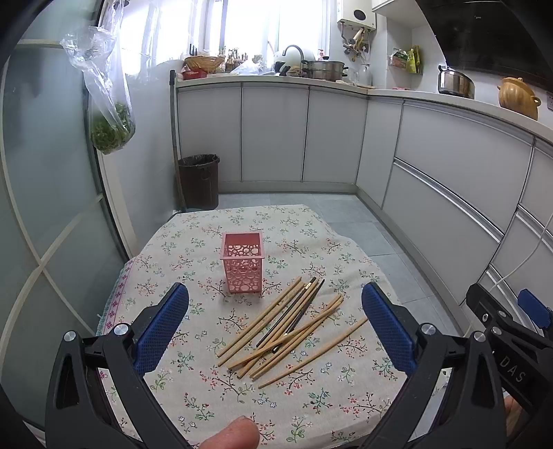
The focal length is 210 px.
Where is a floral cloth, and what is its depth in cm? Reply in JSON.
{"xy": [333, 401], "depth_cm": 22.6}
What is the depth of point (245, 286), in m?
0.407
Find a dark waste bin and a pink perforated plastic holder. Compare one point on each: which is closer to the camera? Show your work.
Dark waste bin: at (198, 172), depth ≈ 105.0 cm
Pink perforated plastic holder: at (242, 273), depth ≈ 38.6 cm
Compare the depths: 38.6 < 105.0
Closer: pink perforated plastic holder
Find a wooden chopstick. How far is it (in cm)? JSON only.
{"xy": [262, 315], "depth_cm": 36.5}
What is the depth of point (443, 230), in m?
0.661
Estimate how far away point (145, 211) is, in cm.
80.8
